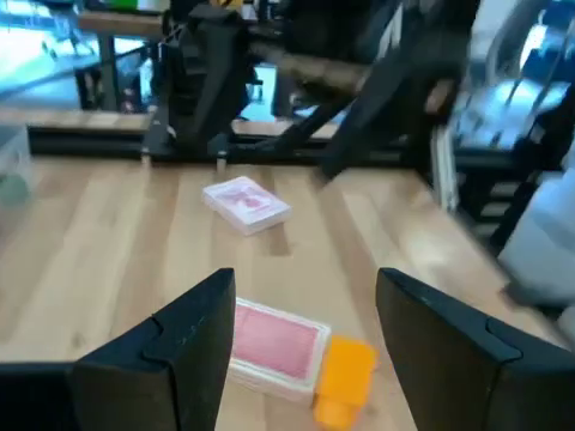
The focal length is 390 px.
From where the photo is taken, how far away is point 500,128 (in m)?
3.33

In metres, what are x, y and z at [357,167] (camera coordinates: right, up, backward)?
(0.111, 0.077, -0.620)

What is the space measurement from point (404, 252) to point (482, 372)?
40.1cm

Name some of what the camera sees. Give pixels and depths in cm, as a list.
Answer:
- orange brick [345,371]: 26.1 cm

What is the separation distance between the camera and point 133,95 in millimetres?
2220

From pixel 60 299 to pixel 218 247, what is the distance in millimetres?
156

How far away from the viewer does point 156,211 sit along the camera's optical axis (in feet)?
1.51

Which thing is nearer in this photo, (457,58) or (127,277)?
(457,58)

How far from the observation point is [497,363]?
0.195ft

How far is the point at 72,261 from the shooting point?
37.4 centimetres

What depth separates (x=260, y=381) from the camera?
27.9 cm

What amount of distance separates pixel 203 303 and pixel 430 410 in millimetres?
51

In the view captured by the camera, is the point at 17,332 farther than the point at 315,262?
No

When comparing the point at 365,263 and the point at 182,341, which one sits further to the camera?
the point at 365,263

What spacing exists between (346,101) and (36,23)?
17.195 feet

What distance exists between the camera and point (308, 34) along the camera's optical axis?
9.43 inches

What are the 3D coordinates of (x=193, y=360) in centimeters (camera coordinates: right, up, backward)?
(-1.6, -2.5, -6.6)

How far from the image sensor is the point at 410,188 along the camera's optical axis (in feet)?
1.91
